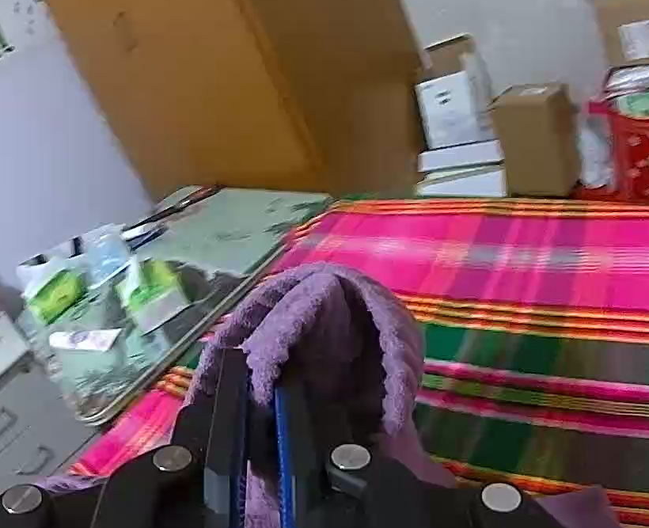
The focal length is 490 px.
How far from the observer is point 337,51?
1026 millimetres

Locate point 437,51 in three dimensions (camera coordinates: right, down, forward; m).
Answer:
(0.327, -0.578, 1.234)

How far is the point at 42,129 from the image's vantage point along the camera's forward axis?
129.2 centimetres

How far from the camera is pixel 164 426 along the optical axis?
402mm

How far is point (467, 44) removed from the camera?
1163 millimetres

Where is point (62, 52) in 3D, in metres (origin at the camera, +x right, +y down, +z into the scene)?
(-0.829, -0.678, 1.288)

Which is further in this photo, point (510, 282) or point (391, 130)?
point (391, 130)

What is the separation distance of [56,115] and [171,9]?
67.0cm

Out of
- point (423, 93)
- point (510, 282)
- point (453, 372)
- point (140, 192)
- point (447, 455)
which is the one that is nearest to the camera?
point (447, 455)

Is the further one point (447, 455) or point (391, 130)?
point (391, 130)

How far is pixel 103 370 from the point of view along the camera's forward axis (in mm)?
729

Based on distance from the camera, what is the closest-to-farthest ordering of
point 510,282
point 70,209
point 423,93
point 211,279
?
point 510,282
point 211,279
point 423,93
point 70,209

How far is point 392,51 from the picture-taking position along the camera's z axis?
46.60 inches

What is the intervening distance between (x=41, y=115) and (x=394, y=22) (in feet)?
3.607

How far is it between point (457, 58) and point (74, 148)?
47.12 inches

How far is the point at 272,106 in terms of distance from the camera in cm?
95.7

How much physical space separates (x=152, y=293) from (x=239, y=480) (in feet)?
2.420

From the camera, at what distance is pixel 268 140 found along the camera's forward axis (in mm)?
1030

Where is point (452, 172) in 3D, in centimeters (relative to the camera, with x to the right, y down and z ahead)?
(33.6, -23.1, 122.3)

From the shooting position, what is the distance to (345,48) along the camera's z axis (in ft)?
3.428

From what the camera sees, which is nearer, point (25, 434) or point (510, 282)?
point (510, 282)

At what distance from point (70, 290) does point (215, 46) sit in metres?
0.621

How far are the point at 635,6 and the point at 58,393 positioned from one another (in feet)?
5.005
